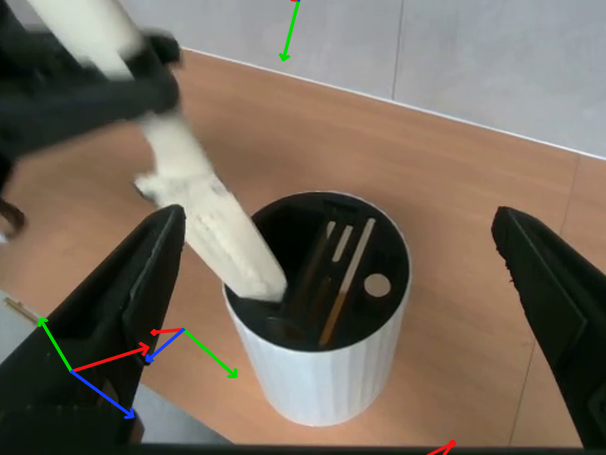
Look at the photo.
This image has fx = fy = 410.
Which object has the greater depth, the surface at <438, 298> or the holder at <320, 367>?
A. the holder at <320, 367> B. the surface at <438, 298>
B
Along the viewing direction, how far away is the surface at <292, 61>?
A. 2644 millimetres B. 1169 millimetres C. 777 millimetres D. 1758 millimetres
C
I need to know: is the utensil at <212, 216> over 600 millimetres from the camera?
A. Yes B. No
B
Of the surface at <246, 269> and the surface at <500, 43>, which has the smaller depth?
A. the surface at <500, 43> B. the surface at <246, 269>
B
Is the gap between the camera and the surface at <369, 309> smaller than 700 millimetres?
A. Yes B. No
A
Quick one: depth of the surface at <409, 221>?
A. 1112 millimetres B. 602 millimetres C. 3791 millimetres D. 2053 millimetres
B
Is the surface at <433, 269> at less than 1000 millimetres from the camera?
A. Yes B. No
A
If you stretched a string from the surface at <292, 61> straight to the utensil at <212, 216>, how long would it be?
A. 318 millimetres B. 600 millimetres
B
